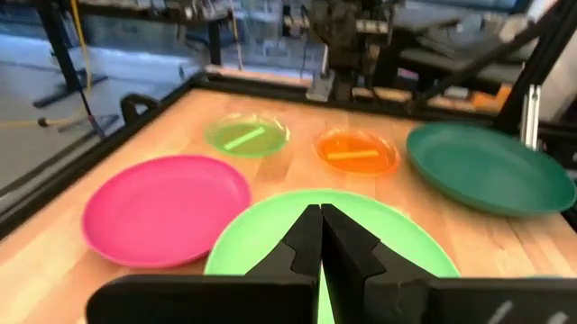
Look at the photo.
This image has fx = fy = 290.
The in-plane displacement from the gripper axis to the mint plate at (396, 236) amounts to 5 inches to the right and 6 inches down.
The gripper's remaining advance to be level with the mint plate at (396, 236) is 8 inches.
